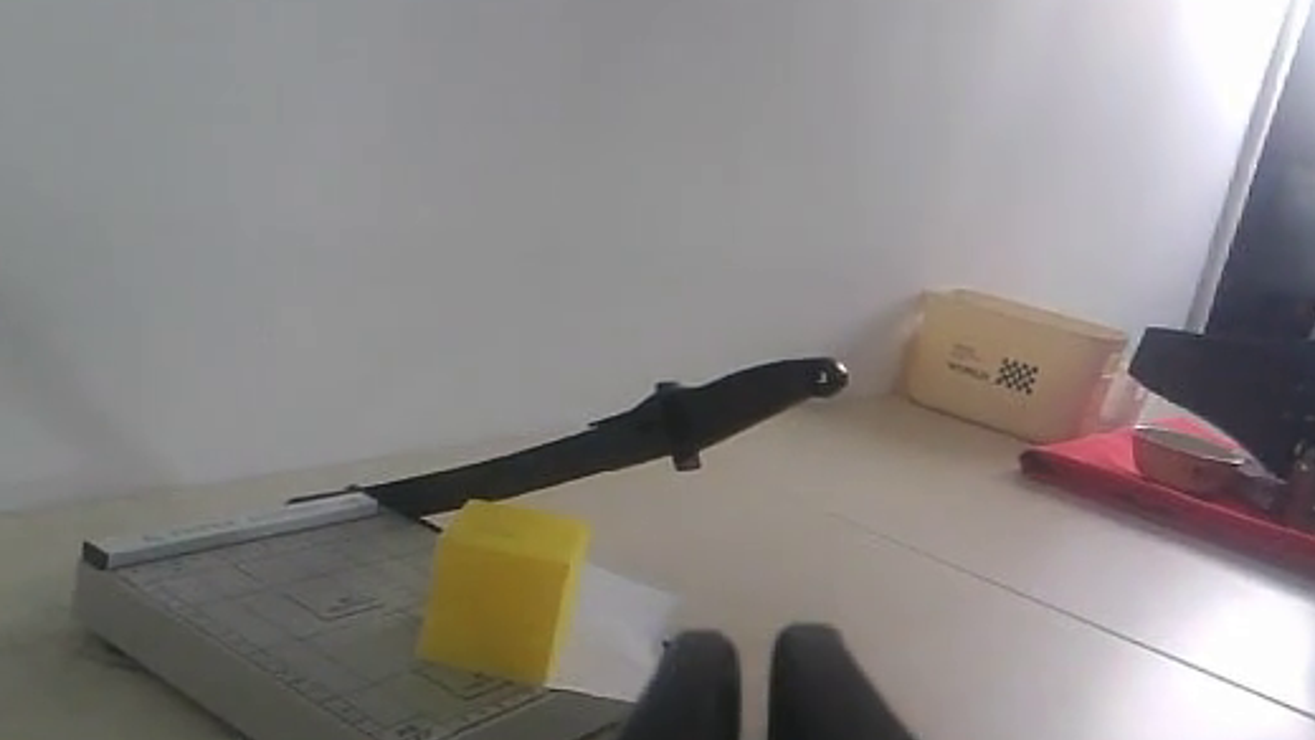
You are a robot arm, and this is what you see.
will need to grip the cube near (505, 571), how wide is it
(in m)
approx. 0.063 meters
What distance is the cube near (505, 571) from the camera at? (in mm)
approx. 555 millimeters
